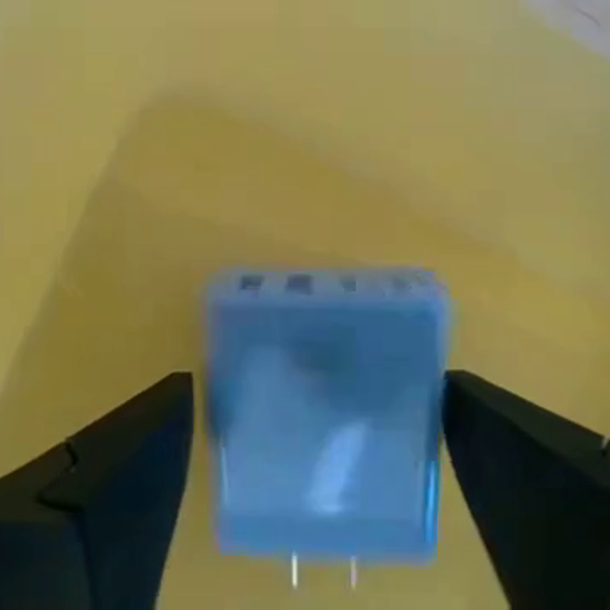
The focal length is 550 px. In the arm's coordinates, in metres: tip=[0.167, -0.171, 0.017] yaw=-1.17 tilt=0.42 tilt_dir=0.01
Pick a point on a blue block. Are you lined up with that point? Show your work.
Blue block: at (322, 412)
Going straight down, the gripper lands at: (328, 398)
Offset right in the image ≈ -0.005 m
Offset up in the image ≈ 0.000 m
Image right, in the arm's axes = (cos(yaw), sin(yaw)) = (cos(-1.17), sin(-1.17)) = (0.390, -0.921)
Image up, in the arm's axes = (-sin(yaw), cos(yaw)) = (0.921, 0.390)
Move = offset right · image right + offset up · image up = -0.005 · (0.390, -0.921) + 0.000 · (0.921, 0.390) = (-0.002, 0.005) m
New position = tip + move = (0.167, -0.171) + (-0.002, 0.005) = (0.165, -0.166) m
Length of the move = √((-0.002)² + 0.005²) = 0.005 m
Lined up (within 0.02 m)? 0.005 < 0.02, so yes
